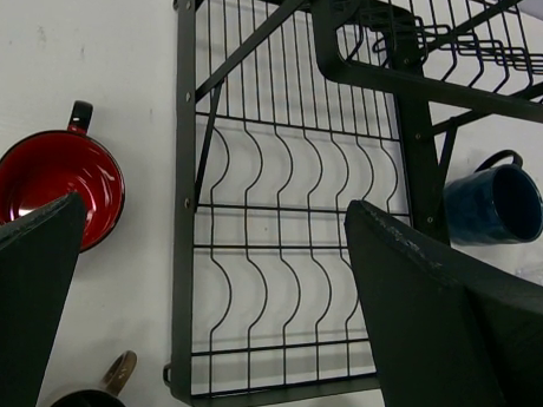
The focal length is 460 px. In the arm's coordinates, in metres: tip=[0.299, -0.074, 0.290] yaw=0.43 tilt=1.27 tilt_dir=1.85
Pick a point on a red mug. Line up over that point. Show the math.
Red mug: at (51, 164)
Going straight down, the gripper lands at: (83, 275)
Offset right in the picture: about -0.040 m
Offset up in the picture: about 0.081 m
Picture right, in the arm's axes = (cos(yaw), sin(yaw)) = (cos(0.43), sin(0.43)) = (0.909, 0.417)
Picture up, in the arm's axes = (-sin(yaw), cos(yaw)) = (-0.417, 0.909)
Move = offset right * picture right + offset up * picture up = -0.040 * (0.909, 0.417) + 0.081 * (-0.417, 0.909) = (-0.070, 0.057) m
Target = tip + move = (0.299, -0.074) + (-0.070, 0.057) = (0.229, -0.017) m
Distance to move = sqrt((-0.070)^2 + 0.057^2) = 0.090 m
Lined up already (within 0.02 m)? 0.090 >= 0.02, so no
